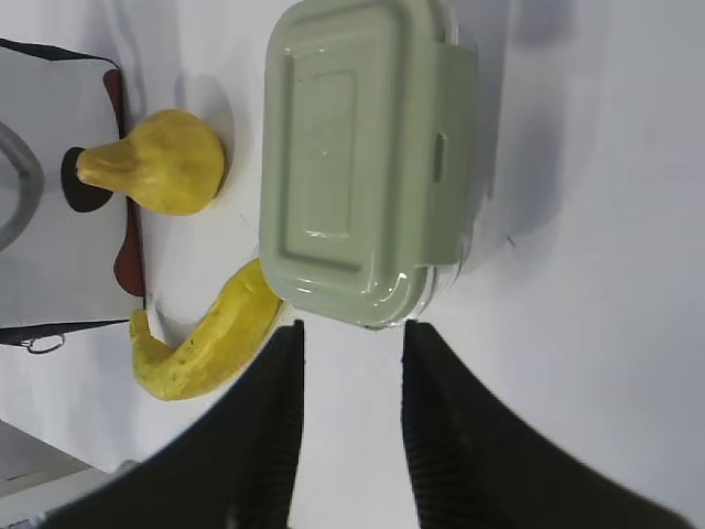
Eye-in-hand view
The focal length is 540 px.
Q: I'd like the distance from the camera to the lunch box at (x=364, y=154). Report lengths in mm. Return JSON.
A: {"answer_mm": 219}
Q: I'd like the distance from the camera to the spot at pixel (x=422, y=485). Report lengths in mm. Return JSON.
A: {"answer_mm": 98}
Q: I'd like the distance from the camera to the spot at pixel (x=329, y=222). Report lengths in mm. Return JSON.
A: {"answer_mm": 235}
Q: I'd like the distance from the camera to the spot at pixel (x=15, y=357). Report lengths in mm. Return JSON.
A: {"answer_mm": 740}
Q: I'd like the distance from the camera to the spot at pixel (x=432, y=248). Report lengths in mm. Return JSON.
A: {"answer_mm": 210}
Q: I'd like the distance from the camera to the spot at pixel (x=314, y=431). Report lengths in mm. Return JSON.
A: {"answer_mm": 339}
